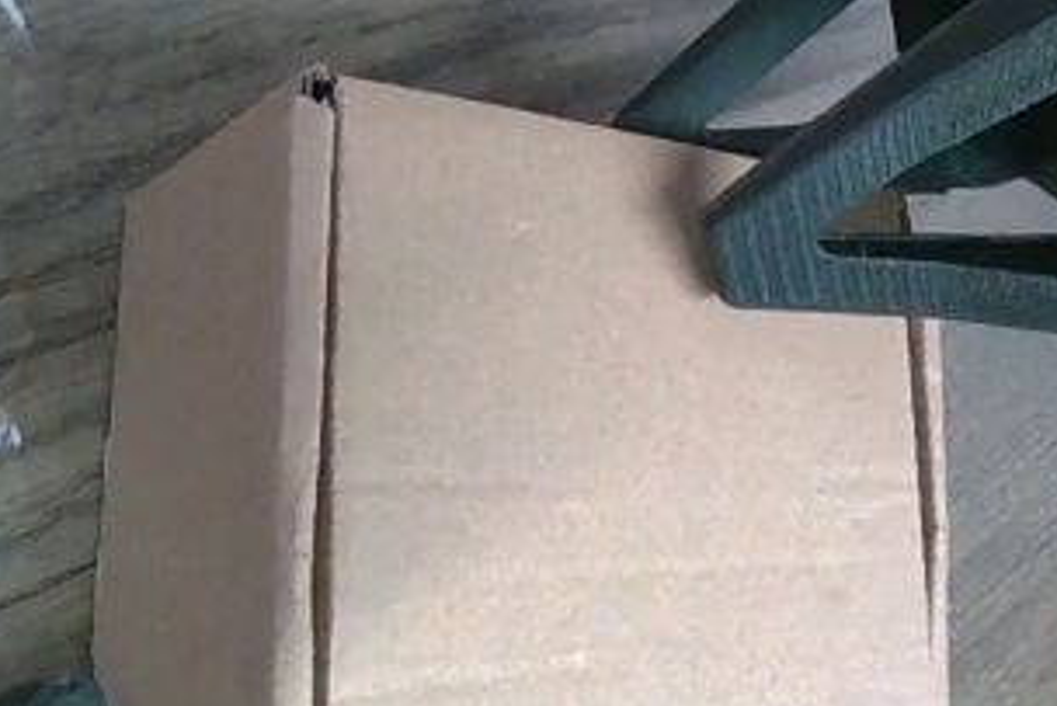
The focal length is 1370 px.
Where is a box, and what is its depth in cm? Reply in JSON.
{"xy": [523, 561], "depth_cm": 16.7}
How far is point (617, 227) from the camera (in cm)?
18.7
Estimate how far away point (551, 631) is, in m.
0.168
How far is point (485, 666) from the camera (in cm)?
16.2
